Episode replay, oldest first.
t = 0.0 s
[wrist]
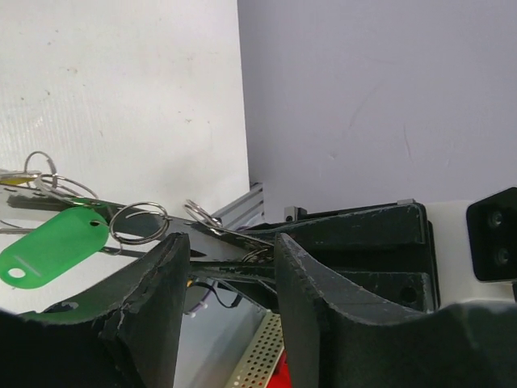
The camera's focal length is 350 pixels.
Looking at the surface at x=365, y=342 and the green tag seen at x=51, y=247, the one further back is the green tag seen at x=51, y=247.
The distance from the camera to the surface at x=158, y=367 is 3.7 inches.
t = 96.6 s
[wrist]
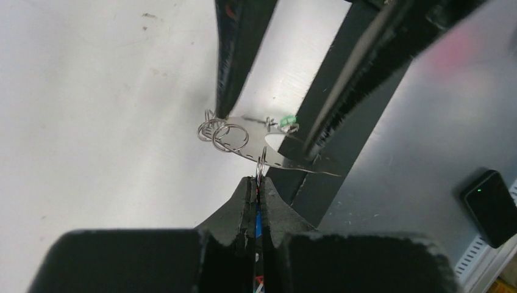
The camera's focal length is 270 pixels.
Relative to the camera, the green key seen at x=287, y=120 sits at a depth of 15.5 inches.
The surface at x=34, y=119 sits 13.3 inches from the camera.
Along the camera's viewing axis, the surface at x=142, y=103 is 14.0 inches out.
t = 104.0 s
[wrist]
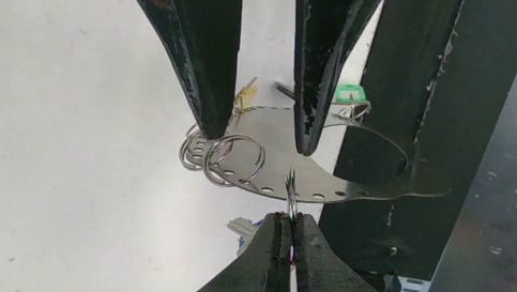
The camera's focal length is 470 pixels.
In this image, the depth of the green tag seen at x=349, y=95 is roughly 15.2 inches.
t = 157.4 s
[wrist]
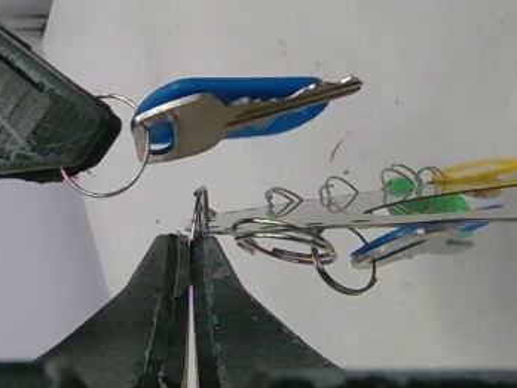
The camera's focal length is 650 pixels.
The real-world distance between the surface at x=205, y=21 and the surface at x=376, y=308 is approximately 11.6 inches.
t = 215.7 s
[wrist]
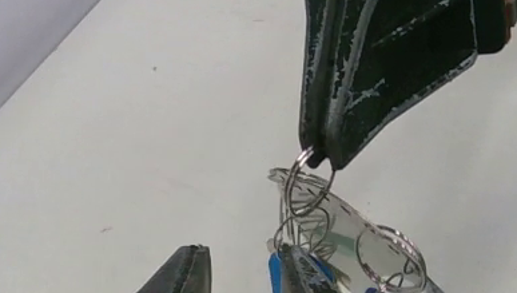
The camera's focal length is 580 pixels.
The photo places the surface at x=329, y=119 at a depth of 6.4 inches.
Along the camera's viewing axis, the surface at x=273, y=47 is 26.7 inches out.
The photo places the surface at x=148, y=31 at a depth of 30.4 inches.
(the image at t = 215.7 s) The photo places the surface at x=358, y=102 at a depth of 6.6 inches.
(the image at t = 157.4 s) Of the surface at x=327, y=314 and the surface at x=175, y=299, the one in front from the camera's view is the surface at x=175, y=299.
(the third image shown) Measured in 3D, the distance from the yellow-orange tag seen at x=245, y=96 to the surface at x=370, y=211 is 6.1 inches.
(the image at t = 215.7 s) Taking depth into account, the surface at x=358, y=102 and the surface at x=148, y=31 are 25.3 inches apart.
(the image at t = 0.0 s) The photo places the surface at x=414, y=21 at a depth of 24.3 inches.
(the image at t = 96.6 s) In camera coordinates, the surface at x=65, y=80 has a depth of 13.1 inches.
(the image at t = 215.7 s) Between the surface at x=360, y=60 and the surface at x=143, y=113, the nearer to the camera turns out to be the surface at x=360, y=60.
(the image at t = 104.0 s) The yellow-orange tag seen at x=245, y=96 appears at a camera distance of 15.5 inches.
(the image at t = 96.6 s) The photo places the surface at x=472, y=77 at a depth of 16.8 inches.
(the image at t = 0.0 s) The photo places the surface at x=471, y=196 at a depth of 26.3 inches.
